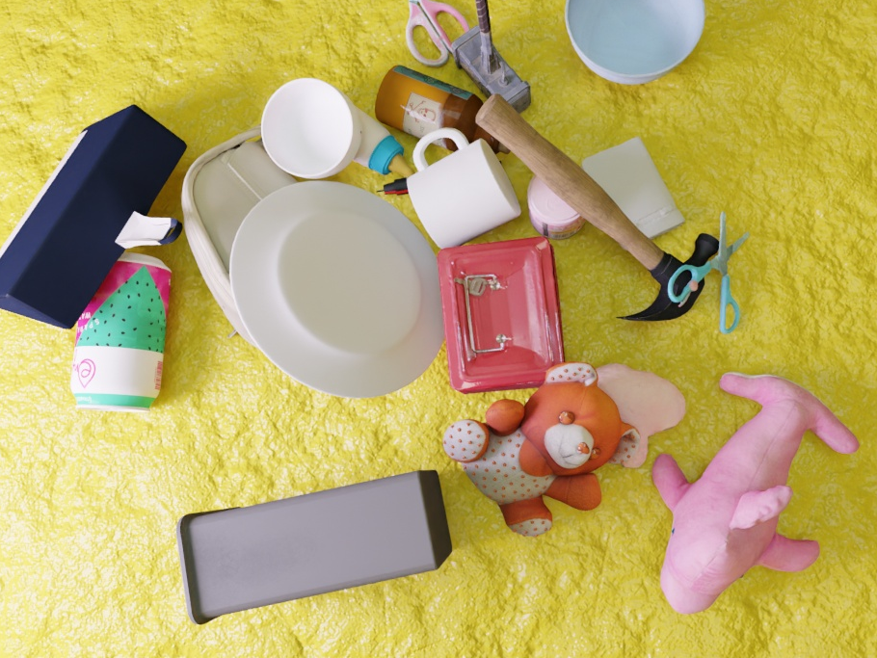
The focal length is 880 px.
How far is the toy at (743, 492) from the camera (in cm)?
87.9
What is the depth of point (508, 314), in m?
0.90
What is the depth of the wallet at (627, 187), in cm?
98.5
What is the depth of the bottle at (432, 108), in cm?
98.8
